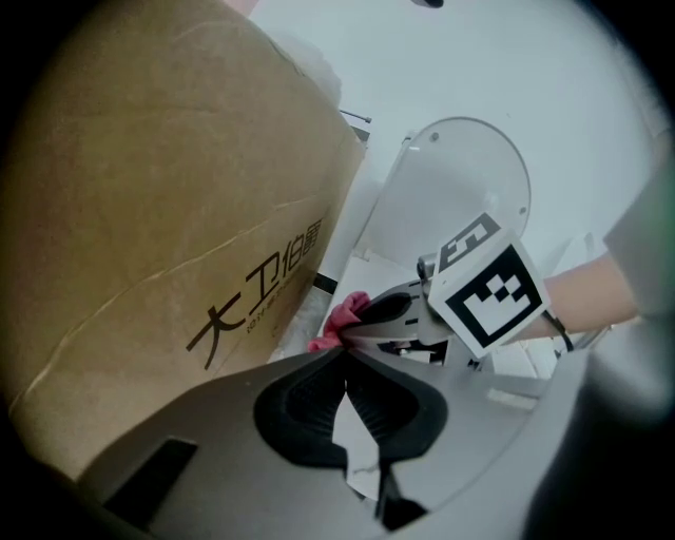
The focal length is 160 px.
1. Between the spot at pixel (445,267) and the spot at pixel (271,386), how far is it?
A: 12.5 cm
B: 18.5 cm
A
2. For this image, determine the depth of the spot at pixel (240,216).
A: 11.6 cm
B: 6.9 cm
A
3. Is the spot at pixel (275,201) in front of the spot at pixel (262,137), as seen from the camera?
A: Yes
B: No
B
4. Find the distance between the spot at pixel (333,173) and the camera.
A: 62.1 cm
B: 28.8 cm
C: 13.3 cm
B
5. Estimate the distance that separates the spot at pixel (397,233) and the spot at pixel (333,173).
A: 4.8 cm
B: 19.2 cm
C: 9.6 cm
B
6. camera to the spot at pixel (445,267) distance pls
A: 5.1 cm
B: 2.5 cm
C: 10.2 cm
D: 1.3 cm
C
